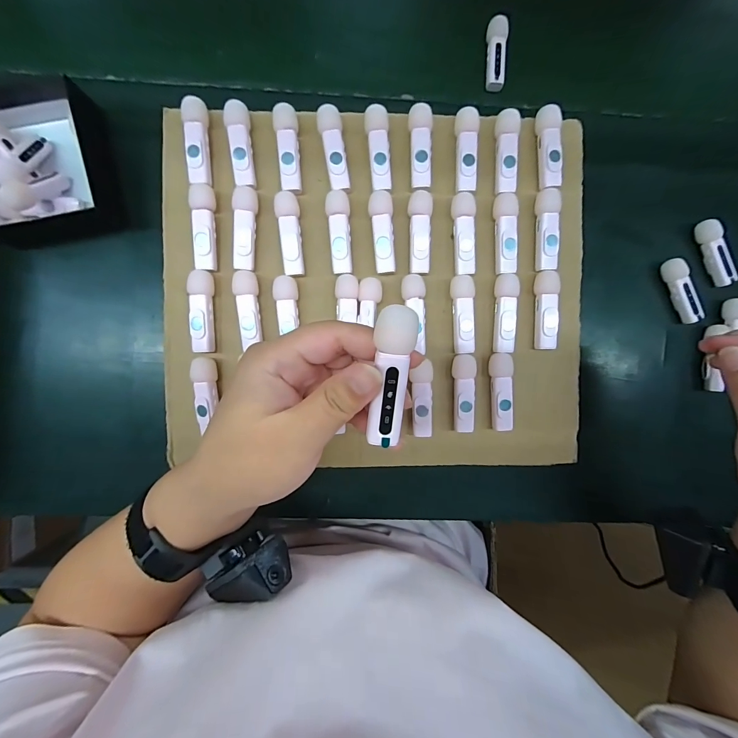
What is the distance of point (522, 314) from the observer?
1.009ft

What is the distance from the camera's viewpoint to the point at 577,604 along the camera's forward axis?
514 mm

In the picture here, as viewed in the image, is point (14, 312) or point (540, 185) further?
point (14, 312)

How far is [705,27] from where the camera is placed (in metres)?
0.39

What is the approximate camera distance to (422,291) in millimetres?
289

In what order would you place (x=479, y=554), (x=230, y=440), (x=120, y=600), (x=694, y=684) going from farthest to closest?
(x=479, y=554)
(x=694, y=684)
(x=120, y=600)
(x=230, y=440)

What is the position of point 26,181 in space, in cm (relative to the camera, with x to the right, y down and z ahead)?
(-28.3, -15.5, 29.2)

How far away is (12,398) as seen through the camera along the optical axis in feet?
1.10

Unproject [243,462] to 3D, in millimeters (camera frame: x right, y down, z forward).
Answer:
(-56, 42, 159)

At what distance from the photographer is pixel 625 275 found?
13.97 inches

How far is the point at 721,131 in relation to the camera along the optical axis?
36.0cm

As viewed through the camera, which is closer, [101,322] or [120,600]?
[120,600]

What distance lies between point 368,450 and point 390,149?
9.86 inches

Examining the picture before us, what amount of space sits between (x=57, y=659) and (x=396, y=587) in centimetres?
20.5

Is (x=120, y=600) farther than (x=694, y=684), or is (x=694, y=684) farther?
(x=694, y=684)

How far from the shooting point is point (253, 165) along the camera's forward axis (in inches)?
11.19

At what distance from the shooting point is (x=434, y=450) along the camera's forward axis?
30.7cm

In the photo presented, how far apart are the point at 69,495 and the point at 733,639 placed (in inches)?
21.65

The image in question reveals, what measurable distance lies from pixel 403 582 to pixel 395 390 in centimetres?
16.8

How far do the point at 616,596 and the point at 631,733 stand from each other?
32.0 cm

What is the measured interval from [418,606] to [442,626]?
19mm

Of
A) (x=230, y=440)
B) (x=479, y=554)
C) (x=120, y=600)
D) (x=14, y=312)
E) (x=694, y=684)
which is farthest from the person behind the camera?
(x=479, y=554)

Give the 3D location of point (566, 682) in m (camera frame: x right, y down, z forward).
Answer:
(0.124, 0.196, 0.221)
